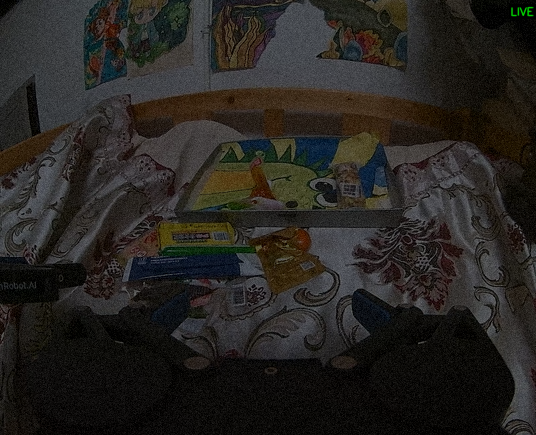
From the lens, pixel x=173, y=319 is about 0.104 m away.
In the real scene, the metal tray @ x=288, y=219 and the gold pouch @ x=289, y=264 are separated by 0.092 m, point to point.
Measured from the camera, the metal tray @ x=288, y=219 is 0.356 m away.
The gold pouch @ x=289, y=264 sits 0.282 m from the camera.
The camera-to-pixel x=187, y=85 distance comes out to 0.613 m.
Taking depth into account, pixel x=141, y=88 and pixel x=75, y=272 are 0.737 m apart.
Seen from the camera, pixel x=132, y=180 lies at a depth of 0.410 m.
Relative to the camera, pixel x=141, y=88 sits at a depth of 0.632 m.
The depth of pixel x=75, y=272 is 0.149 m.
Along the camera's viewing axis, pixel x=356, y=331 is 0.191 m out.
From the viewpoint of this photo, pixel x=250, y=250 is 0.325 m away.
